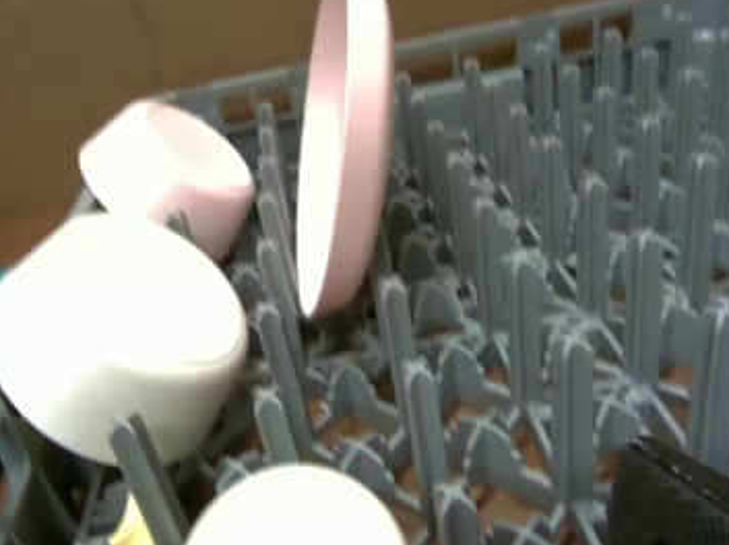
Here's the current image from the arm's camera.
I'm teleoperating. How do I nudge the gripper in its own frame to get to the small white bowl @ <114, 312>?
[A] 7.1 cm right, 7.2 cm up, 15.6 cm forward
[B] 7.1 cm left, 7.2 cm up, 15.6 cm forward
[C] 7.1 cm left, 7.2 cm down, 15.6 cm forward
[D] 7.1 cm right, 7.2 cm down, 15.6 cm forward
[C] 7.1 cm left, 7.2 cm down, 15.6 cm forward
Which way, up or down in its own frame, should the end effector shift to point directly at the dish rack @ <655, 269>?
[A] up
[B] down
[B] down
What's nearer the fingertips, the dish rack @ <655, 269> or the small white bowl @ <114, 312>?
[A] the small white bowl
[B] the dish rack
[A] the small white bowl
